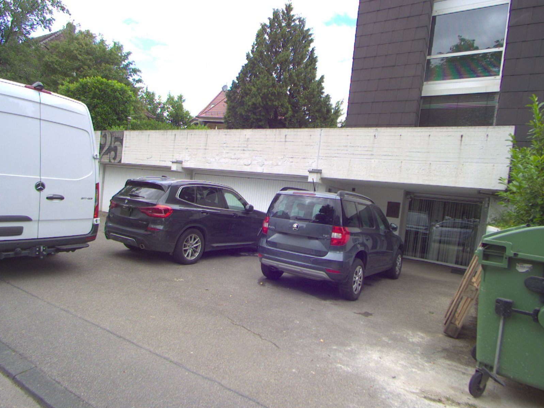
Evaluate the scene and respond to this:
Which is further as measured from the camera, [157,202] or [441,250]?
[441,250]

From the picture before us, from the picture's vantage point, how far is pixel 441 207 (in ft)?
34.2

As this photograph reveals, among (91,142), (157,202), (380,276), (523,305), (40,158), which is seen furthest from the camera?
(380,276)

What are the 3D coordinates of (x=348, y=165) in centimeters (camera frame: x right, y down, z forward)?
(204, -98, 897)

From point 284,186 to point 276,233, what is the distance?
16.9ft

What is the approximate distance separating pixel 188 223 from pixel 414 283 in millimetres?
4958

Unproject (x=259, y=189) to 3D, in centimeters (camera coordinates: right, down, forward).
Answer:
(-43, -45, 1109)

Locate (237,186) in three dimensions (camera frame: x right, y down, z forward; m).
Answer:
(-1.20, -0.59, 11.55)

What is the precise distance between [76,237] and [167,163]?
7.61m

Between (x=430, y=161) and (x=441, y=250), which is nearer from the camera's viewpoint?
(x=430, y=161)

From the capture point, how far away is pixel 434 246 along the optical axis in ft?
34.5

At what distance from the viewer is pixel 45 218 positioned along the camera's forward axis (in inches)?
187

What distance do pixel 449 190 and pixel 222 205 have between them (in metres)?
5.72

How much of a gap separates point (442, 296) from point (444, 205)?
16.2ft

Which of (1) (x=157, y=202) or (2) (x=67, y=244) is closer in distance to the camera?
(2) (x=67, y=244)

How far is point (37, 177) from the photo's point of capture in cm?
464

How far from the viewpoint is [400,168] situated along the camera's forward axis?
27.3 feet

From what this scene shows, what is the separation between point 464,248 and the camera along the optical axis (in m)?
10.1

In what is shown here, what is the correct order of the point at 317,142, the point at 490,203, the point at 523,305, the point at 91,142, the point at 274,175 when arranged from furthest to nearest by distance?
the point at 274,175, the point at 317,142, the point at 490,203, the point at 91,142, the point at 523,305

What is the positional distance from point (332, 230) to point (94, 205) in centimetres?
382

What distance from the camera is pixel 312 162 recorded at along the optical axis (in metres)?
9.48

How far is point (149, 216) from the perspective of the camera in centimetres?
610

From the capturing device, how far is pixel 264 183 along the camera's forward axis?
36.1 ft
